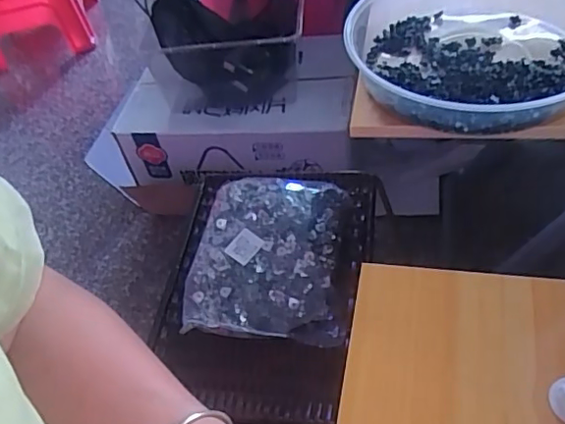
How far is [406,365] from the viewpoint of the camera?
1.215ft

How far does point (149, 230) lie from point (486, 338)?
987mm

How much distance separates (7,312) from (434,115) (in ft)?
1.161

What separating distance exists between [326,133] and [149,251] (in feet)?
1.571

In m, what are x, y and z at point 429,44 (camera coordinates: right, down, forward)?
(0.148, -0.167, 0.582)

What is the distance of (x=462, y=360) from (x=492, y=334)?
3.2 centimetres

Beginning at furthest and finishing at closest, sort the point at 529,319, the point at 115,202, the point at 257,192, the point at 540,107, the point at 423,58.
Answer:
the point at 115,202, the point at 257,192, the point at 423,58, the point at 540,107, the point at 529,319

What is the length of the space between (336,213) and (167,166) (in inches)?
23.54

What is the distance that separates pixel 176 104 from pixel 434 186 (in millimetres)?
576

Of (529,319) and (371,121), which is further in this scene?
(371,121)

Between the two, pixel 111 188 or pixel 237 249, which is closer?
pixel 237 249

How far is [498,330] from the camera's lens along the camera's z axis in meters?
0.382

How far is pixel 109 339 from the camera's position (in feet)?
1.022

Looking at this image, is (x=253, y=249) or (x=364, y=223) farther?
(x=364, y=223)

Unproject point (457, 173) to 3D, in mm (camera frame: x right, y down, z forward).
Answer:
(366, -77, 1181)

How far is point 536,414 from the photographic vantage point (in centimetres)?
34.1

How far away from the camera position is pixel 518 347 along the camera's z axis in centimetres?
37.3

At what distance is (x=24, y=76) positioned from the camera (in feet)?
8.053

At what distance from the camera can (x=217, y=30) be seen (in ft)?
3.911

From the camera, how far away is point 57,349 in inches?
11.97

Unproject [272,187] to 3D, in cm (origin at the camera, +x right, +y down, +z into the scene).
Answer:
(-1.3, -2.8, 69.4)

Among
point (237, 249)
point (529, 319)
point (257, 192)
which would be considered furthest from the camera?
point (257, 192)

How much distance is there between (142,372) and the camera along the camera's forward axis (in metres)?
0.289
